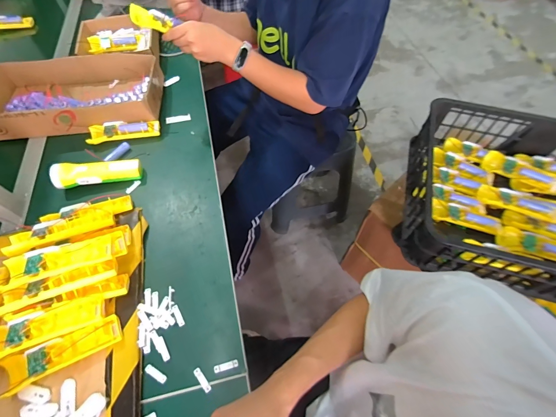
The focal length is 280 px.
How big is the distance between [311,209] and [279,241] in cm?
22.8

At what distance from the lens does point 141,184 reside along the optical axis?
2.030 ft

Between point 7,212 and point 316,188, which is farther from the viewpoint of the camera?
point 316,188

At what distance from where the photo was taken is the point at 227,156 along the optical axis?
62.19 inches

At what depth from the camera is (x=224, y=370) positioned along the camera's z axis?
1.435ft

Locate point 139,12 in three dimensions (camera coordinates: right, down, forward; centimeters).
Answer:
(-27.3, -38.8, 55.2)

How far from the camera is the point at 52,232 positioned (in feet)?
1.62

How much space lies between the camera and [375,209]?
2.768ft

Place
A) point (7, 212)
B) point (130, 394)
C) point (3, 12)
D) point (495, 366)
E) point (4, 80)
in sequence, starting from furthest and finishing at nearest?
point (3, 12), point (4, 80), point (7, 212), point (130, 394), point (495, 366)

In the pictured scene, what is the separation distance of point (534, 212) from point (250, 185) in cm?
72.9

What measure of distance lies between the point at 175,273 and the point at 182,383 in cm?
17.7

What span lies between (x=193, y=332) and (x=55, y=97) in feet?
2.16

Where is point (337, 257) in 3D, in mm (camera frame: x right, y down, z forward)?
(285, 232, 1336)

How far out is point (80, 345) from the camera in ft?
1.43

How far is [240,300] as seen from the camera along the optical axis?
3.958ft

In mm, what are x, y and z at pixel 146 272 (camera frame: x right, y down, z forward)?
(-242, 119, 514)

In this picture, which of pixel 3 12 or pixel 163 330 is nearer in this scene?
pixel 163 330

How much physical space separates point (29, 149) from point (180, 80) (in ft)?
1.34

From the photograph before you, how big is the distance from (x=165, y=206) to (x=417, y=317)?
1.639 feet

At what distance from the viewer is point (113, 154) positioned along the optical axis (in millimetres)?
649

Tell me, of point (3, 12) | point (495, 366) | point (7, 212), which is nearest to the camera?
point (495, 366)

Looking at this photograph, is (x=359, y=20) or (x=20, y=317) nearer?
(x=20, y=317)

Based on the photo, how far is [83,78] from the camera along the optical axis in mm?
765
